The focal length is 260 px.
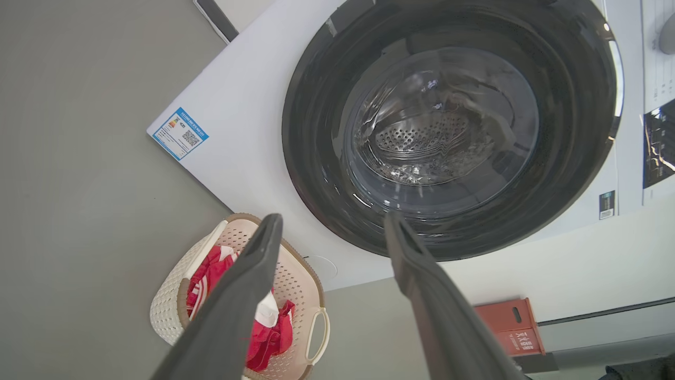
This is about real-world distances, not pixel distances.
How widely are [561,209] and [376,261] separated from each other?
383 millimetres

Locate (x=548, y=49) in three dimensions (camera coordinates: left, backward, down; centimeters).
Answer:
(-27.3, -31.7, -17.0)

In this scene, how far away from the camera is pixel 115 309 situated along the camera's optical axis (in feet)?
1.244

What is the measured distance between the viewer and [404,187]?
530mm

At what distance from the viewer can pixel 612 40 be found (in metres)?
0.306

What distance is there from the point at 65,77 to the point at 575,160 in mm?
873

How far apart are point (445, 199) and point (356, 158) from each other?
0.659ft

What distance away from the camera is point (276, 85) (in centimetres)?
40.7

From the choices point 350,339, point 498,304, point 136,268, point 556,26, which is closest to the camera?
point 556,26

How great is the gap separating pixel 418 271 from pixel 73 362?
0.494 metres

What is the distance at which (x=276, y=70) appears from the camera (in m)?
0.393

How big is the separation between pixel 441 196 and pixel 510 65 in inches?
10.13

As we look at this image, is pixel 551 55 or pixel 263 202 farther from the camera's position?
pixel 263 202

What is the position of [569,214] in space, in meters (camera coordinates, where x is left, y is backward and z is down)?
(-0.448, -0.475, 0.063)

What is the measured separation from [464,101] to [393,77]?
130mm

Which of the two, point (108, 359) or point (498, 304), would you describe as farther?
point (498, 304)

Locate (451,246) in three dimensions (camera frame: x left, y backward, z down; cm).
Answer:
(-23.2, -51.0, 13.0)

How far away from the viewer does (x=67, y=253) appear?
357 mm

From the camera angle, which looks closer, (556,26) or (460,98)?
(556,26)

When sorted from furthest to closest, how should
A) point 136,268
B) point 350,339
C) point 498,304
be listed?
point 498,304
point 350,339
point 136,268

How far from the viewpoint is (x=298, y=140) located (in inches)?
17.41

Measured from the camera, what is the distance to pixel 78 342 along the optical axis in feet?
1.076

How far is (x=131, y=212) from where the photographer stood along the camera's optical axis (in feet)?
1.466
